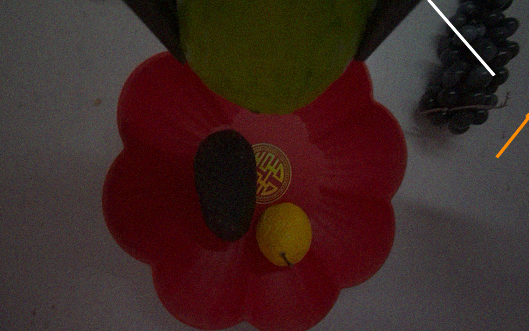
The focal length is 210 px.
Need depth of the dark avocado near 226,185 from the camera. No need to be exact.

I'd say 17 cm.

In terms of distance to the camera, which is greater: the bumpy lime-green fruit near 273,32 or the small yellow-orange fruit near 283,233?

Looks like the small yellow-orange fruit.

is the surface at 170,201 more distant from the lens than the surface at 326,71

Yes.

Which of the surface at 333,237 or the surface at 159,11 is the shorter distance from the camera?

Closer: the surface at 159,11

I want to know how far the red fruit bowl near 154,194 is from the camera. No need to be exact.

Roughly 19 cm from the viewpoint.

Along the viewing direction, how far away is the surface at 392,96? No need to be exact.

Somewhere near 24 cm.

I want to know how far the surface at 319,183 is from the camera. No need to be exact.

23 cm.

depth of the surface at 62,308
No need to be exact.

About 21 cm from the camera.

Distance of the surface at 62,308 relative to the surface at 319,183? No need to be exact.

28 cm or so.

